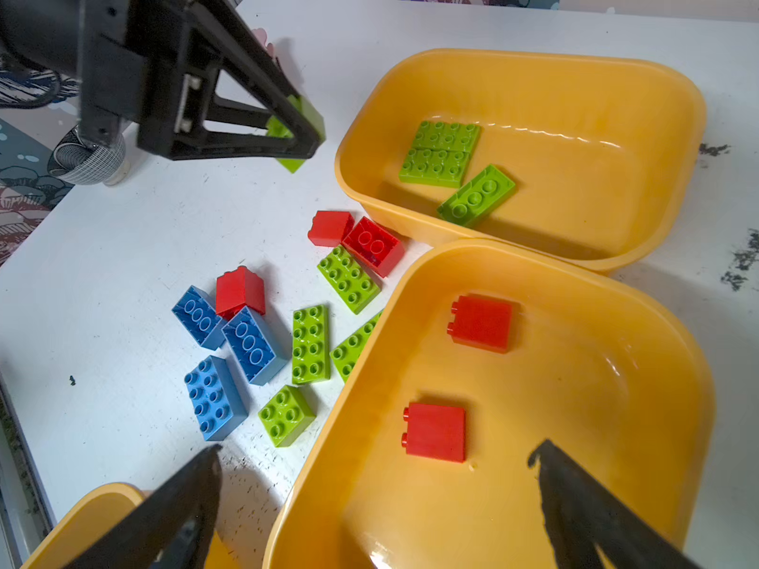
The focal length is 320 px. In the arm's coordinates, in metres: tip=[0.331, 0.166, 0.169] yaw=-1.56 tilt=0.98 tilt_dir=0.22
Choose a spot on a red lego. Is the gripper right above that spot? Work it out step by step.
Red lego: pixel (434, 437)
Spot straight below the gripper: (440, 458)
Error right in the image ≈ -0.003 m
Error up in the image ≈ 0.012 m
Image right, in the arm's axes = (cos(yaw), sin(yaw)) = (cos(-1.56), sin(-1.56)) = (0.011, -1.000)
Image up, in the arm's axes = (-sin(yaw), cos(yaw)) = (1.000, 0.011)
Move = error right · image right + error up · image up = -0.003 · (0.011, -1.000) + 0.012 · (1.000, 0.011) = (0.012, 0.003) m
New position = tip + move = (0.331, 0.166) + (0.012, 0.003) = (0.343, 0.169) m
Distance to move = √(0.012² + 0.003²) = 0.012 m
Lined up (within 0.02 m)? 0.012 < 0.02, so yes
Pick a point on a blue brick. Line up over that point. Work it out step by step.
Blue brick: pixel (260, 358)
Spot straight below the gripper: (440, 458)
Error right in the image ≈ -0.154 m
Error up in the image ≈ 0.076 m
Image right, in the arm's axes = (cos(yaw), sin(yaw)) = (cos(-1.56), sin(-1.56)) = (0.011, -1.000)
Image up, in the arm's axes = (-sin(yaw), cos(yaw)) = (1.000, 0.011)
Move = error right · image right + error up · image up = -0.154 · (0.011, -1.000) + 0.076 · (1.000, 0.011) = (0.074, 0.155) m
New position = tip + move = (0.331, 0.166) + (0.074, 0.155) = (0.405, 0.321) m
Distance to move = √(0.074² + 0.155²) = 0.172 m
Already lined up (within 0.02 m)? 0.172 ≥ 0.02, so no
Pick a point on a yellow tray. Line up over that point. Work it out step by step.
Yellow tray: pixel (592, 125)
Spot straight below the gripper: (440, 458)
Error right in the image ≈ 0.153 m
Error up in the image ≈ 0.233 m
Image right, in the arm's axes = (cos(yaw), sin(yaw)) = (cos(-1.56), sin(-1.56)) = (0.011, -1.000)
Image up, in the arm's axes = (-sin(yaw), cos(yaw)) = (1.000, 0.011)
Move = error right · image right + error up · image up = 0.153 · (0.011, -1.000) + 0.233 · (1.000, 0.011) = (0.235, -0.150) m
New position = tip + move = (0.331, 0.166) + (0.235, -0.150) = (0.566, 0.016) m
Distance to move = √(0.235² + (-0.150)²) = 0.279 m
Already lined up (within 0.02 m)? 0.279 ≥ 0.02, so no
